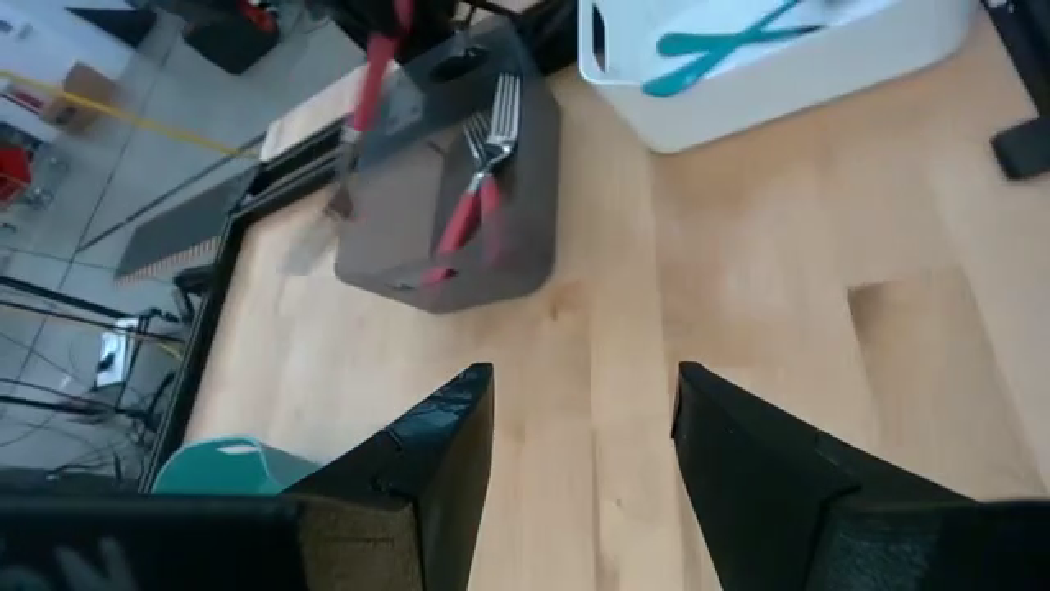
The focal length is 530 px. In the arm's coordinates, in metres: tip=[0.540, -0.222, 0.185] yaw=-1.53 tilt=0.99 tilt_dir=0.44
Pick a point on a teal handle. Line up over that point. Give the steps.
Teal handle: at (676, 81)
Going straight down, the gripper lands at: (755, 512)
Error right in the picture: about 0.017 m, after correcting for the viewing angle (in raw pixels, the point is left of the landing spot)
Error up in the picture: about 0.207 m
Picture right, in the arm's axes = (cos(yaw), sin(yaw)) = (cos(-1.53), sin(-1.53)) = (0.041, -0.999)
Picture up, in the arm's axes = (-sin(yaw), cos(yaw)) = (0.999, 0.041)
Move = error right * picture right + error up * picture up = 0.017 * (0.041, -0.999) + 0.207 * (0.999, 0.041) = (0.207, -0.008) m
Target = tip + move = (0.540, -0.222) + (0.207, -0.008) = (0.747, -0.230) m
Distance to move = sqrt(0.207^2 + (-0.008)^2) = 0.207 m
Already lined up (within 0.02 m)? 0.207 >= 0.02, so no
